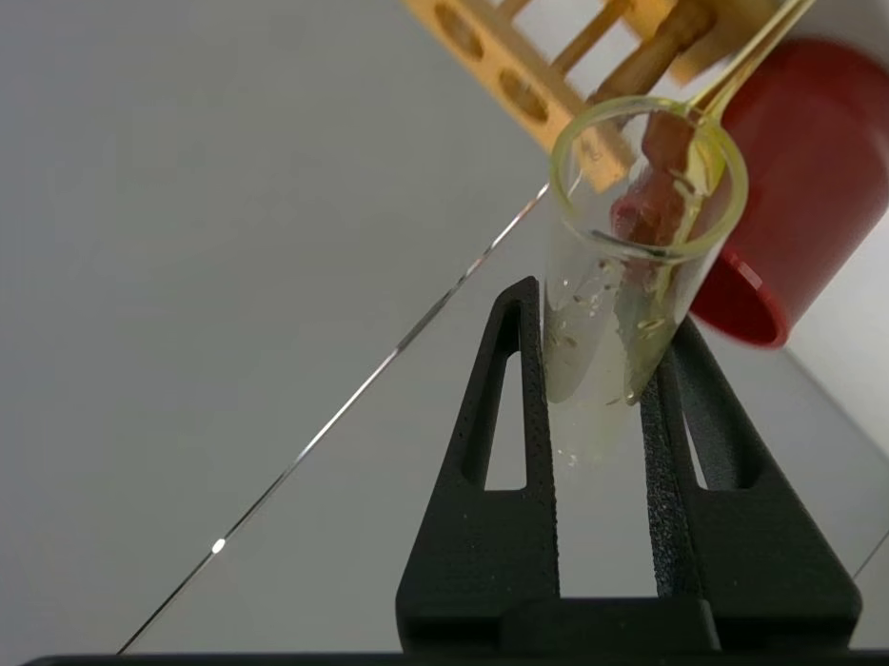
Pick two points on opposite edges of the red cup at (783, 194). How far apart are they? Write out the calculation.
Actual size ≈ 11.4 cm
Opposite edges: (707, 321), (866, 57)
Size in the image = √((866 - 707)² + (321 - 57)²) = 308 px
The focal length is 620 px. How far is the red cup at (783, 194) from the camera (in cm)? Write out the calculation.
Distance from the camera = focal length × actual size / size in the image = 620 × 11.4 / 308 = 22.9 cm
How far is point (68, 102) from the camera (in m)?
0.369
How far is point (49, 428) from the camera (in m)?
0.389
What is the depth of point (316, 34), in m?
0.388
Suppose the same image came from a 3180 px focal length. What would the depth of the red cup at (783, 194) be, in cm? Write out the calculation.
Distance from the camera = focal length × actual size / size in the image = 3180 × 11.4 / 308 = 117.7 cm
